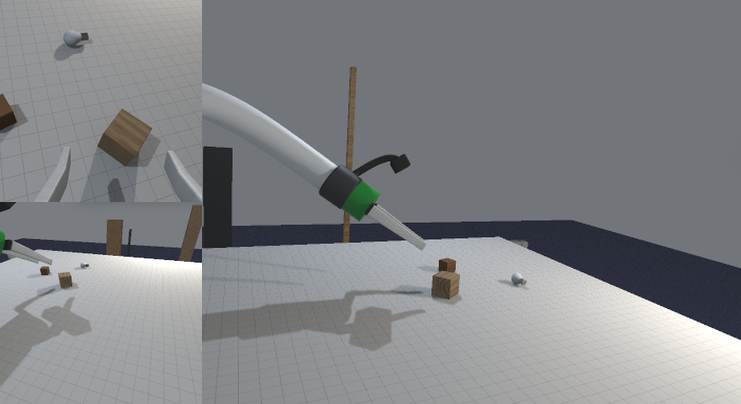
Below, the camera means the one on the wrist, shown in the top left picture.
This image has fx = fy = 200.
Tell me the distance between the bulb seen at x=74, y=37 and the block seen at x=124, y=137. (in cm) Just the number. 17.3
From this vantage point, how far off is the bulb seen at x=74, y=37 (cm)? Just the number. 30.0
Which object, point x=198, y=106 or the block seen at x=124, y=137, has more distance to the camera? point x=198, y=106
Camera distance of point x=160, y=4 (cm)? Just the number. 43.1
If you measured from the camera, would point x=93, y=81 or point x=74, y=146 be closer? point x=74, y=146
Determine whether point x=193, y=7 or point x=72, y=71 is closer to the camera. point x=72, y=71
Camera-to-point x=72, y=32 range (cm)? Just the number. 29.9
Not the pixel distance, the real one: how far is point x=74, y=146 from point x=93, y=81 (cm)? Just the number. 10.0
